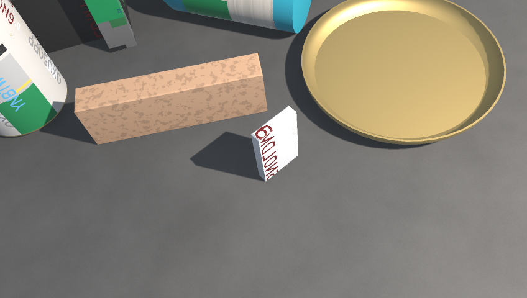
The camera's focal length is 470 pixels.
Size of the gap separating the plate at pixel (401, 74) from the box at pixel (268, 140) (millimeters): 31
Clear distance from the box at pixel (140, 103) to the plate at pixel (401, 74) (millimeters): 30
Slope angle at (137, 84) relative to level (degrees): 0
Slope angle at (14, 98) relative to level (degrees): 90
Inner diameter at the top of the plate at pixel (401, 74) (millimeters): 138
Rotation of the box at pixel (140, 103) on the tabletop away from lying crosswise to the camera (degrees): 10
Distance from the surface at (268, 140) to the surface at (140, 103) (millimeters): 93
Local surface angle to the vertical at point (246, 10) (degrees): 4
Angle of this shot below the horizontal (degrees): 58
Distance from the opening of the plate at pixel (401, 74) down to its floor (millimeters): 11
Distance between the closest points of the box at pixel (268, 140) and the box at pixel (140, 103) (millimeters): 37
